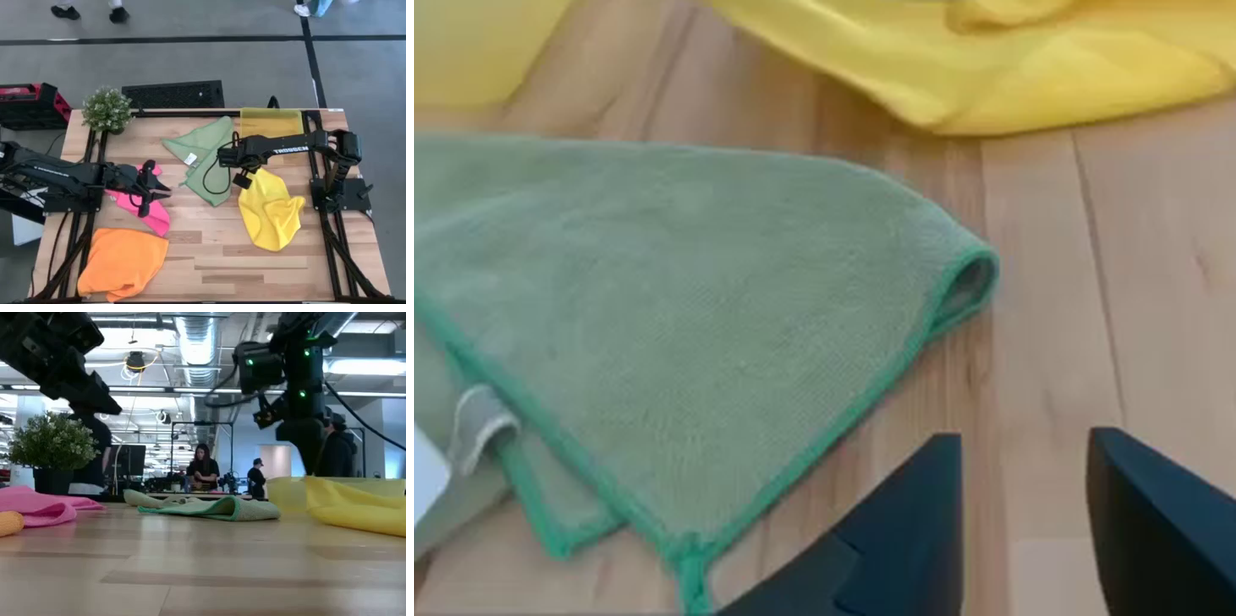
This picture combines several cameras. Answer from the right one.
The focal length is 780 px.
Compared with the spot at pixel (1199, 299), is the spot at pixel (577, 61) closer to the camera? No
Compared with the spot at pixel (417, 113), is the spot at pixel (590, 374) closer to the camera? Yes
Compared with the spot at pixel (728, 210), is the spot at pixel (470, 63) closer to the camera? No
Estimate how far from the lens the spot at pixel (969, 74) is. About 14.6 inches.
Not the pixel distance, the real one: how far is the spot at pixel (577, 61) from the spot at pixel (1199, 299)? 13.1 inches
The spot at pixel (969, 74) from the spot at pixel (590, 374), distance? The distance is about 8.7 inches.
